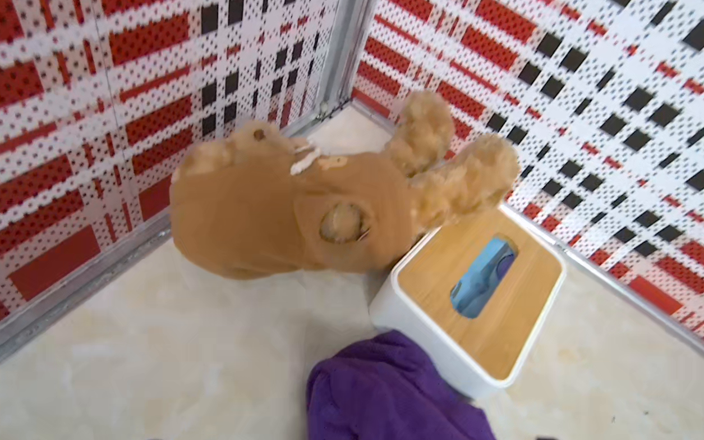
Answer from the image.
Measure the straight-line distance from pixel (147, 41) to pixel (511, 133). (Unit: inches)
About 17.3 in apart.
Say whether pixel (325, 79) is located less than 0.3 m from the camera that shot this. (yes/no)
no
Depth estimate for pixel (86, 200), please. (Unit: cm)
The depth is 31.4 cm.
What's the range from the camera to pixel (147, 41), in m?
Pixel (147, 41) sits about 0.289 m away.
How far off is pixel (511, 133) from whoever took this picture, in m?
Pixel (511, 133) sits about 0.525 m away.
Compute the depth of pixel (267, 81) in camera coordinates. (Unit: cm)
Around 46.2 cm.
